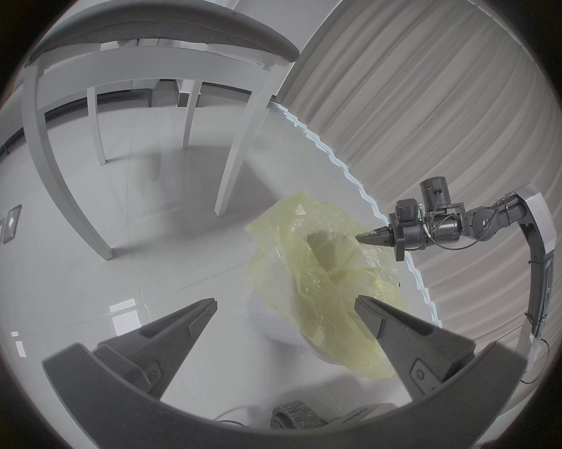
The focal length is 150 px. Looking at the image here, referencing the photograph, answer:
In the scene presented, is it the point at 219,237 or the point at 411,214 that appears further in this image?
the point at 219,237

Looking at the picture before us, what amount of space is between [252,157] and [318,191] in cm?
40.8

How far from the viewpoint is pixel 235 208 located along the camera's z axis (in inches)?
19.59

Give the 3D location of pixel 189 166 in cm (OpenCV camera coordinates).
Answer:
(-34.4, -22.2, 49.3)

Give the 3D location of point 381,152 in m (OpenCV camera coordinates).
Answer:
(0.817, -0.600, 1.026)

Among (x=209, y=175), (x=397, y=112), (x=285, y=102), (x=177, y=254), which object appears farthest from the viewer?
(x=285, y=102)

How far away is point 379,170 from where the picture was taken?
3.605 ft

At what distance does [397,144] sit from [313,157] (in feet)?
2.298

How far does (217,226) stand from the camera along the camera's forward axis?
1.421 ft

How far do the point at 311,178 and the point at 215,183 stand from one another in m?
0.581

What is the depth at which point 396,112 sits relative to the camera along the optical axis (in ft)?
2.768

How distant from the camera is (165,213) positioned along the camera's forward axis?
36.8 cm

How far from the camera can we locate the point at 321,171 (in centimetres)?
102.6

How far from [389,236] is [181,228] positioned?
0.496 m

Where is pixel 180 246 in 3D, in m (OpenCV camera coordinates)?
(-0.261, 0.055, 0.347)

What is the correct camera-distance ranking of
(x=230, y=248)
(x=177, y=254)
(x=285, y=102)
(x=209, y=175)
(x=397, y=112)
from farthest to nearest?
(x=285, y=102) → (x=397, y=112) → (x=209, y=175) → (x=230, y=248) → (x=177, y=254)

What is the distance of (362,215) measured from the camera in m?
0.977

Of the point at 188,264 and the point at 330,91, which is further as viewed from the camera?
the point at 330,91

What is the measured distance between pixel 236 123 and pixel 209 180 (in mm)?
603

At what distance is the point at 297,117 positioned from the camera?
57.88 inches

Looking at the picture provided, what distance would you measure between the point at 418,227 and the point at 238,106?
1432mm

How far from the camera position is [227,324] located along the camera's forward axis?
1.000 feet

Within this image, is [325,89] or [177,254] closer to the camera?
[177,254]
